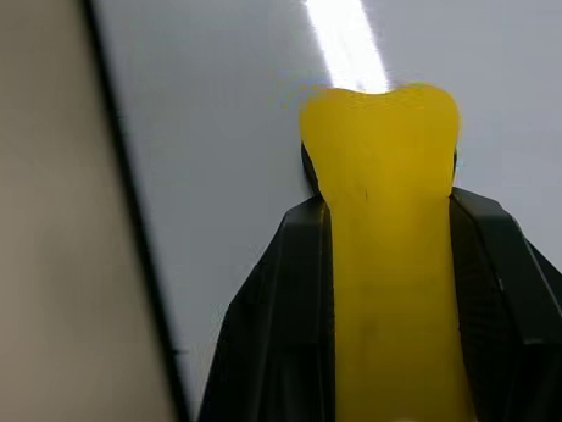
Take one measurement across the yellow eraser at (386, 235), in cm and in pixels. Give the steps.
Actual size ≈ 6.2 cm
Opposite edges: (379, 93), (396, 421)
Apparent size = sqrt((396 - 379)^2 + (421 - 93)^2) = 328 px
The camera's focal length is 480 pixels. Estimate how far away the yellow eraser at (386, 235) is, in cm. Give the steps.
Distance from the camera = focal length * actual size / apparent size = 480 * 6.2 / 328 = 9.1 cm
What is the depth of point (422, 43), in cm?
12.8
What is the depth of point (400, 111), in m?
0.100
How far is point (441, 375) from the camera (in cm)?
8.2
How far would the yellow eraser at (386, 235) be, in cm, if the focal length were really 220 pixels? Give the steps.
Distance from the camera = focal length * actual size / apparent size = 220 * 6.2 / 328 = 4.2 cm
